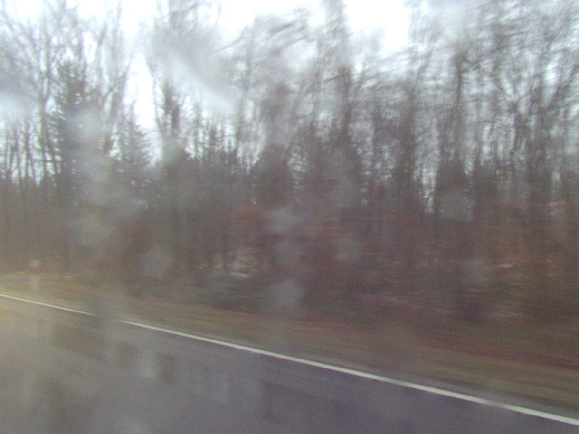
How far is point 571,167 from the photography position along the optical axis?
44.2 feet

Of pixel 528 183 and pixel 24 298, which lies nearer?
pixel 528 183

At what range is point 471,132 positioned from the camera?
13.7m

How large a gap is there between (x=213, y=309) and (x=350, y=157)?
6425 mm

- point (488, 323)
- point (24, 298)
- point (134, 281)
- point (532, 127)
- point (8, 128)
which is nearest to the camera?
point (488, 323)

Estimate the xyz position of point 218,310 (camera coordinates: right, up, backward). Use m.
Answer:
(-2.21, -2.88, -14.98)

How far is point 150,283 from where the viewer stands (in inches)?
901

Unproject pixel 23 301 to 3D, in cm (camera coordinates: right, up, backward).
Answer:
(-768, -241, -1415)

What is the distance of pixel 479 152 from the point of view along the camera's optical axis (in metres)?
12.1

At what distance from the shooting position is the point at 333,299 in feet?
57.1

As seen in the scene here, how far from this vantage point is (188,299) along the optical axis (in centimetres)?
1706

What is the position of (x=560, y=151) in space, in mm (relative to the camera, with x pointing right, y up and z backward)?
(8066, 1881, -13715)

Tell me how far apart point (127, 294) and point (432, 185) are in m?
12.9

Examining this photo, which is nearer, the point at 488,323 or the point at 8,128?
the point at 488,323

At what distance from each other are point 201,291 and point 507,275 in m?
11.4

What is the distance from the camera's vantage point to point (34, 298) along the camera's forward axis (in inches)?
589

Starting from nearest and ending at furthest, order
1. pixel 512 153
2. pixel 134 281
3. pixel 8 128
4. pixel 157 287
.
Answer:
pixel 512 153
pixel 157 287
pixel 134 281
pixel 8 128

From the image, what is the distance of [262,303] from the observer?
14219 mm

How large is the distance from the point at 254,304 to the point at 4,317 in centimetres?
644

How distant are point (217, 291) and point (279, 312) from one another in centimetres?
427

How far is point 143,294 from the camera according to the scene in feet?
61.9

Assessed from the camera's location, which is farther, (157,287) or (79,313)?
(157,287)

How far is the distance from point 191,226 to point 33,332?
2172cm
